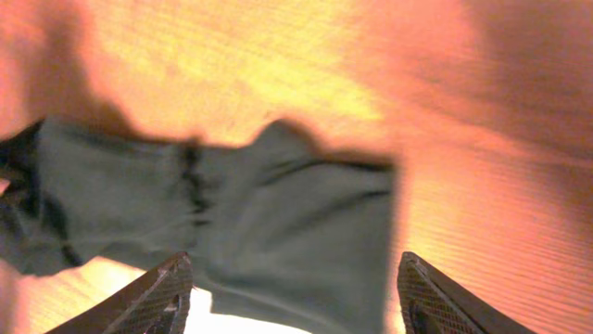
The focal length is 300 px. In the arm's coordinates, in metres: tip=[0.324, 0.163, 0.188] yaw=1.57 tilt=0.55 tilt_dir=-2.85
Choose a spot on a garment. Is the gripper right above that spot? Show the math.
Garment: at (278, 223)
Where the gripper would land: (331, 221)
Error right in the picture ~ -0.052 m
Error up in the picture ~ -0.002 m
Picture right, in the arm's axes = (cos(yaw), sin(yaw)) = (cos(1.57), sin(1.57)) = (0.001, 1.000)
Picture up, in the arm's axes = (-sin(yaw), cos(yaw)) = (-1.000, 0.001)
Move = error right * picture right + error up * picture up = -0.052 * (0.001, 1.000) + (-0.002) * (-1.000, 0.001) = (0.002, -0.052) m
Goal = tip + move = (0.324, 0.163) + (0.002, -0.052) = (0.326, 0.111) m
Distance to move = sqrt(0.002**2 + (-0.052)**2) = 0.052 m
Lined up (within 0.02 m)? 0.052 >= 0.02, so no
